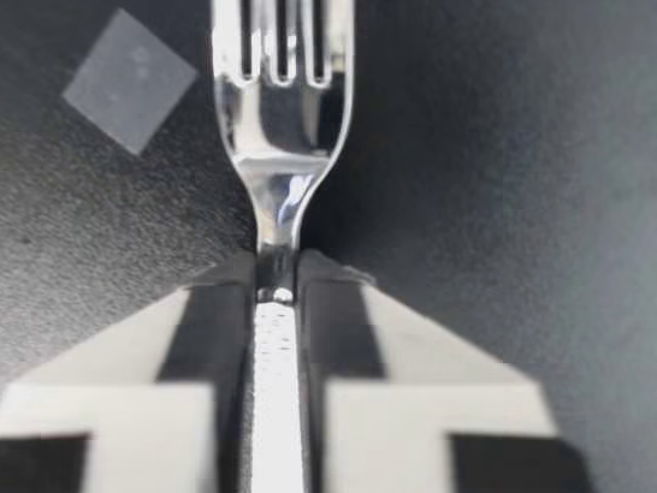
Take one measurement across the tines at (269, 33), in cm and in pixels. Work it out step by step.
True size ≈ 2.3 cm
Edge pixels: (213, 33), (351, 33)
Apparent size = 351 − 213 = 138 px
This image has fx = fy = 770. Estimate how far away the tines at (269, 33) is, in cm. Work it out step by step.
Distance from the camera = focal length × true size / apparent size = 770 × 2.3 / 138 = 12.8 cm
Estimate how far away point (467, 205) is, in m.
0.15
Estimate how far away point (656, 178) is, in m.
0.15
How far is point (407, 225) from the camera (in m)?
0.16
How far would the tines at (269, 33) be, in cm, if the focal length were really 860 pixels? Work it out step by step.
Distance from the camera = focal length × true size / apparent size = 860 × 2.3 / 138 = 14.3 cm
